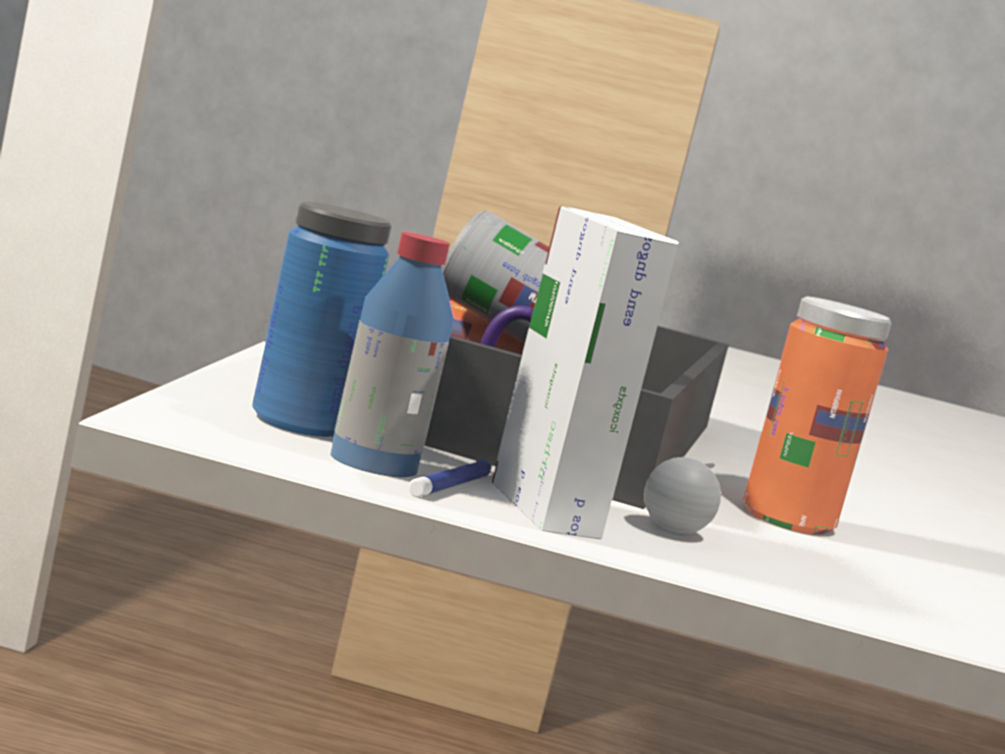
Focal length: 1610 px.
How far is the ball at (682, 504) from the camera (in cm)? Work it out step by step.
True size: about 4.6 cm
Endpoints: (682, 457), (682, 533)
Apparent size = 533 - 457 = 76 px
Depth = focal length * true size / apparent size = 1610 * 4.6 / 76 = 97.4 cm
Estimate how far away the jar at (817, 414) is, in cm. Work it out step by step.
True size: about 15.4 cm
Endpoints: (786, 528), (847, 305)
Apparent size = sqrt((847 - 786)^2 + (528 - 305)^2) = 231 px
Depth = focal length * true size / apparent size = 1610 * 15.4 / 231 = 107.3 cm
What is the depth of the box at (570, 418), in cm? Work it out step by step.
True size: about 18.4 cm
Endpoints: (542, 530), (620, 220)
Apparent size = sqrt((620 - 542)^2 + (530 - 220)^2) = 320 px
Depth = focal length * true size / apparent size = 1610 * 18.4 / 320 = 92.6 cm
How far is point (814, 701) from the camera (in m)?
3.013
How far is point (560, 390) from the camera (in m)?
0.934
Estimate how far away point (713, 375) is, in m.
1.310
